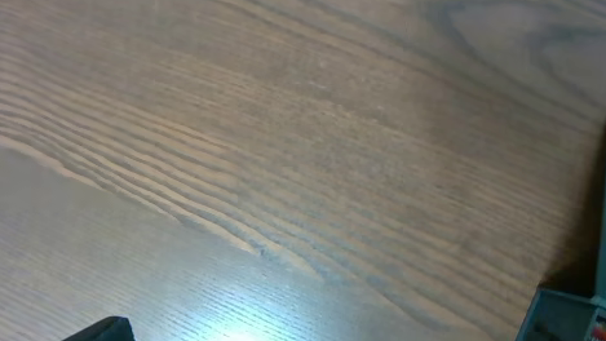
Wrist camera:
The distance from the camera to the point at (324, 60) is 37.6 centimetres.
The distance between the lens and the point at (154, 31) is 40.6 centimetres.
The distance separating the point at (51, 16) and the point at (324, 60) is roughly 27.5 centimetres.
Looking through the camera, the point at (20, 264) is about 39.0 centimetres away.
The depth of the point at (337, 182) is 35.6 centimetres.
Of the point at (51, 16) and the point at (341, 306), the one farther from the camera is the point at (51, 16).
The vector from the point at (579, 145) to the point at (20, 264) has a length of 49.9 centimetres.
